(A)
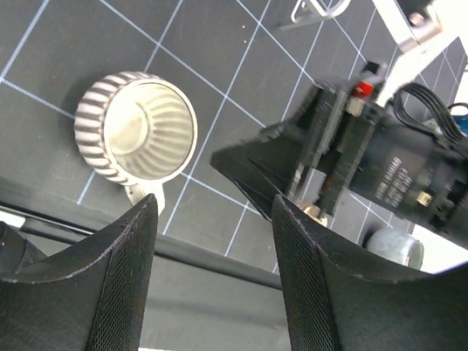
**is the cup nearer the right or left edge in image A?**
left

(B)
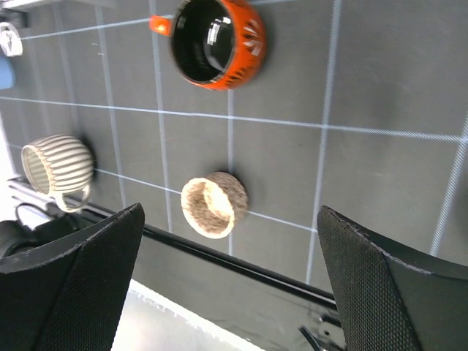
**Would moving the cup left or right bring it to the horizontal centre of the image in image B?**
right

